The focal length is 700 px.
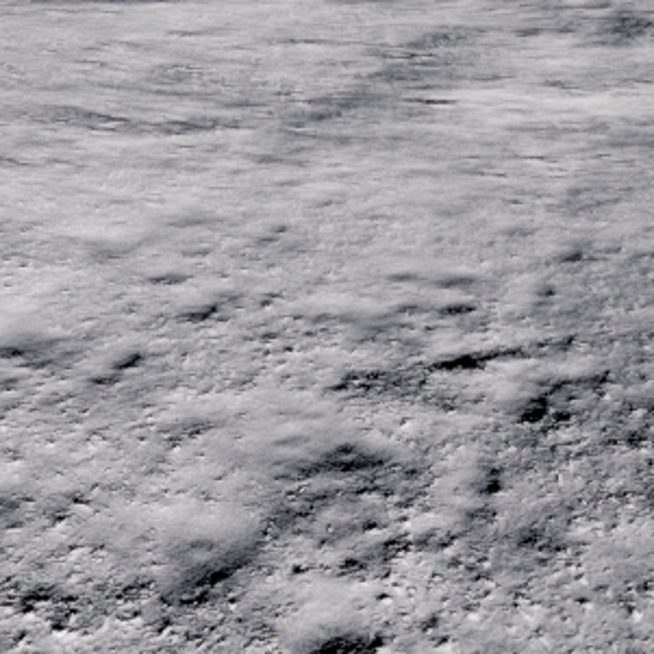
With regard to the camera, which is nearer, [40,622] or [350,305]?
[40,622]

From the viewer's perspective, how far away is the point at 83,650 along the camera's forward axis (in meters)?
4.95

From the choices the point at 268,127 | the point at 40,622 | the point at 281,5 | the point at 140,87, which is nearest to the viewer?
the point at 40,622

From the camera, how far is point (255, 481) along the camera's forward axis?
6509mm

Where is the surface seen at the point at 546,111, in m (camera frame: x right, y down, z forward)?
(5.37, -5.39, 17.76)

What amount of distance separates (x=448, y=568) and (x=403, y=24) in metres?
25.6

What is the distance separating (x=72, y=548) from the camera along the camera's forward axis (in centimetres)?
567

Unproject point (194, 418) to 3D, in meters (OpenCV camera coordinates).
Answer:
(-1.41, 0.94, 7.18)

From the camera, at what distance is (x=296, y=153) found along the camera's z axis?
1426 centimetres

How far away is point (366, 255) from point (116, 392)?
465 cm

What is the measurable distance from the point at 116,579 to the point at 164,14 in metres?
24.0

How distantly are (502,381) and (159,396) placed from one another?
3881mm

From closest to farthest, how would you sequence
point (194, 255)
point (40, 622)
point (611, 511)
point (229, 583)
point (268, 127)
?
point (40, 622)
point (229, 583)
point (611, 511)
point (194, 255)
point (268, 127)

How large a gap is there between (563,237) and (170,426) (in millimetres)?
7492

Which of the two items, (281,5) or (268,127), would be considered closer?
(268,127)

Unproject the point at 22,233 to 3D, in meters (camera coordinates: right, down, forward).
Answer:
(-4.67, -1.43, 10.17)

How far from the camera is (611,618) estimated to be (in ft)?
18.3

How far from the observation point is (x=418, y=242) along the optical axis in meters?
11.1

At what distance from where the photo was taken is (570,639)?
5387 mm

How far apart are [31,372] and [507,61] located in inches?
765

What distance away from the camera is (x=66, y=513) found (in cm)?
597

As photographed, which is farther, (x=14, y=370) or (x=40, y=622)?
(x=14, y=370)

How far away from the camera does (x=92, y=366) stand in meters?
7.77
